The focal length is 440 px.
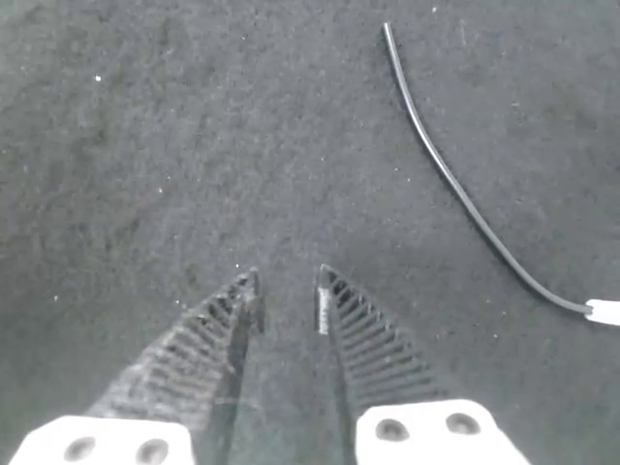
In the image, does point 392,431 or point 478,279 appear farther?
point 478,279

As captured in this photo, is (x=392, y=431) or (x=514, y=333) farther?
(x=514, y=333)

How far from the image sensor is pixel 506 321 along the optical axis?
153mm

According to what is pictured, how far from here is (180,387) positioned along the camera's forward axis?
0.085 meters

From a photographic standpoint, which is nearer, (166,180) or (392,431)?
(392,431)

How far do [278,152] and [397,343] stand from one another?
0.275ft

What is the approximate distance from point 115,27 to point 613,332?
0.674 feet

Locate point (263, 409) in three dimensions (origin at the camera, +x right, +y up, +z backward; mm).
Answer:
(-14, -63, -152)

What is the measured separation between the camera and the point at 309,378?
152mm

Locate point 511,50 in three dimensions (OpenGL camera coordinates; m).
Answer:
(0.074, 0.062, -0.157)

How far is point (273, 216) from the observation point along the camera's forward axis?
0.508ft

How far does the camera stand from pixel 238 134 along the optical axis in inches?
6.14

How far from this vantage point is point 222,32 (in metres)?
0.158

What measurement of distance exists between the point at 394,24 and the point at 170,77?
0.082m

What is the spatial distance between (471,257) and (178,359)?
0.107 m

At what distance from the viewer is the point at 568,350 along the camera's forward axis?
6.02 inches

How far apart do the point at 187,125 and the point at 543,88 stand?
127 millimetres

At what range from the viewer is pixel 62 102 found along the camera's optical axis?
0.156 metres

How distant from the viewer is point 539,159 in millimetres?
156

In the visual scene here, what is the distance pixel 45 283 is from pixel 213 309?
8.2cm

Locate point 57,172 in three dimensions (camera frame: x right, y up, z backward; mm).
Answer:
(-87, 19, -155)
